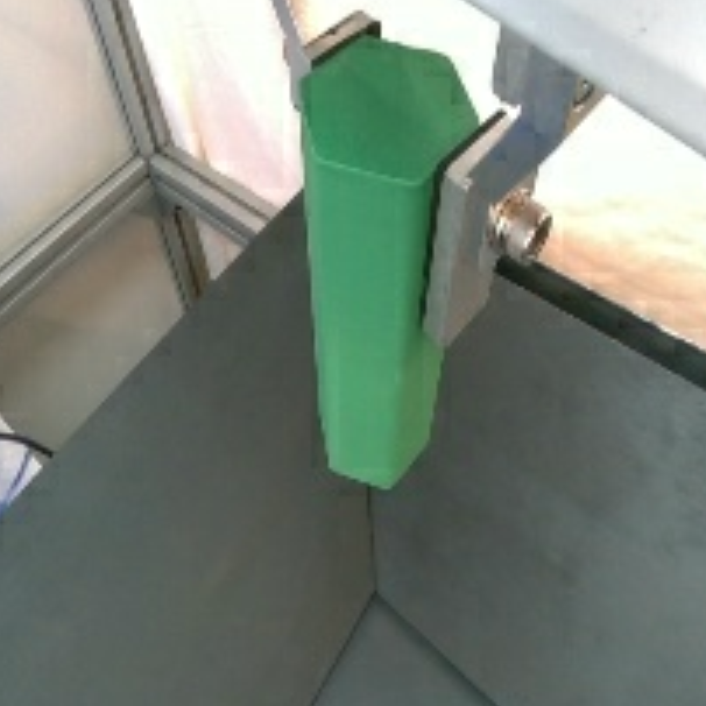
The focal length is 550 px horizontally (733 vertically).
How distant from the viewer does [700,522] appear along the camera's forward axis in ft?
1.010

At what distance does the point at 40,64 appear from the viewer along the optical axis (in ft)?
2.086

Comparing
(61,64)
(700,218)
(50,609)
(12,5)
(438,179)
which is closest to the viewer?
(438,179)

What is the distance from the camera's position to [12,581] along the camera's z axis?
0.282 metres

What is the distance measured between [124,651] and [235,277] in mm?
181

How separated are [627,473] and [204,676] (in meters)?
0.274

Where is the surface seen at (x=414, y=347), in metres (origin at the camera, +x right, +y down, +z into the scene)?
(0.016, -0.001, 0.145)

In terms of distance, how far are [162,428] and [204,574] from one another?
7.3 centimetres

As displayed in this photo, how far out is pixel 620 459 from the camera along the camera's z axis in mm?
328

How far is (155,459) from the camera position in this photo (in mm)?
326

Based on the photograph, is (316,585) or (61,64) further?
(61,64)

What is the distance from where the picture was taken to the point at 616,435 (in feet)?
1.081

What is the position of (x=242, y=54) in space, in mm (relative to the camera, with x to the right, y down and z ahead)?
(-122, -248, 606)

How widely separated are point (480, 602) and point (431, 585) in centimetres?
3.6

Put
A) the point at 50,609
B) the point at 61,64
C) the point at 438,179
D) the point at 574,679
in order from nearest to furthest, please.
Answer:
1. the point at 438,179
2. the point at 50,609
3. the point at 574,679
4. the point at 61,64

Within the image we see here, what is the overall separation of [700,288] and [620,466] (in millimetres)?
153

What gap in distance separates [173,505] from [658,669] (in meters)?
0.298

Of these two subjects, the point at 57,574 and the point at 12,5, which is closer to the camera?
the point at 57,574

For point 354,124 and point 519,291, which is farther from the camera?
point 519,291

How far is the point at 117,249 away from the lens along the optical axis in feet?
2.530

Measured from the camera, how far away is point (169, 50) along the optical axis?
2.231 feet

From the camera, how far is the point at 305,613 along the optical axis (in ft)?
1.233

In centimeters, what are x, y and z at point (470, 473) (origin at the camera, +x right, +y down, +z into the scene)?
(8.0, 6.2, 37.3)
